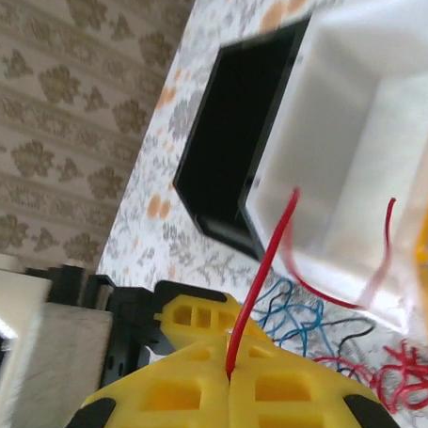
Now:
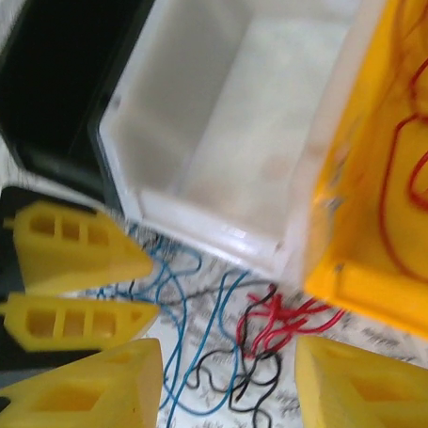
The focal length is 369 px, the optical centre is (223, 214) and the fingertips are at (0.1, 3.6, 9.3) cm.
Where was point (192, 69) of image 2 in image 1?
[322, 140]
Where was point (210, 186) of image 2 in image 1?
[348, 242]
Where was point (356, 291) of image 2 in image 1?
out of view
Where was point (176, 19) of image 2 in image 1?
[301, 105]
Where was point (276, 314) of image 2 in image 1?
[408, 368]
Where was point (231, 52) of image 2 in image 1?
[362, 116]
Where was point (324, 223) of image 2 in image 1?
out of view
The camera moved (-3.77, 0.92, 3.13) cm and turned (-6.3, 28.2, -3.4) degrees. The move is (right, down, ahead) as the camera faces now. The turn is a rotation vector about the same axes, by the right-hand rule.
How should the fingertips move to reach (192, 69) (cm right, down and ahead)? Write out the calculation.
Same point in image 1: (322, 140)
Lens distortion: small
Corrected for the turn = (322, 140) rotated by (6.3, -28.2, 3.4) degrees = (142, 98)
Parallax in x = 142 − 192 = -50 px
Pixels from centre = 142 − 223 = -81 px
Depth = (focal length × move right − pixels from centre × move ahead) ÷ parallax = (369 × (-3.77) − (-81) × 3.13) ÷ (-50) = (-1391.13 − (-253.53)) ÷ (-50) = -1137.6 ÷ (-50) = 22.8 cm
Right of the camera = (x − centre x) × depth ÷ focal length = (192 − 223) × 22.8 ÷ 369 = -1.9 cm
Down from the camera = (y − centre y) × depth ÷ focal length = (69 − 214) × 22.8 ÷ 369 = -9.0 cm
Offset = (right, down, depth) − fingertips = (-1.9, -9.0, 22.8) − (0.1, 3.6, 9.3) = (-2.0, -12.6, 13.5) cm
Between the fingers? no
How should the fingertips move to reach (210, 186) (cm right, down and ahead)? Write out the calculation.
Same point in image 1: (348, 242)
Lens distortion: small
Corrected for the turn = (348, 242) rotated by (6.3, -28.2, 3.4) degrees = (161, 202)
Parallax in x = 161 − 210 = -49 px
Pixels from centre = 161 − 223 = -62 px
Depth = (focal length × move right − pixels from centre × move ahead) ÷ parallax = (369 × (-3.77) − (-62) × 3.13) ÷ (-49) = (-1391.13 − (-194.06)) ÷ (-49) = -1197.07 ÷ (-49) = 24.4 cm
Right of the camera = (x − centre x) × depth ÷ focal length = (210 − 223) × 24.4 ÷ 369 = -0.9 cm
Down from the camera = (y − centre y) × depth ÷ focal length = (186 − 214) × 24.4 ÷ 369 = -1.9 cm
Offset = (right, down, depth) − fingertips = (-0.9, -1.9, 24.4) − (0.1, 3.6, 9.3) = (-1.0, -5.5, 15.1) cm
Between the fingers? no
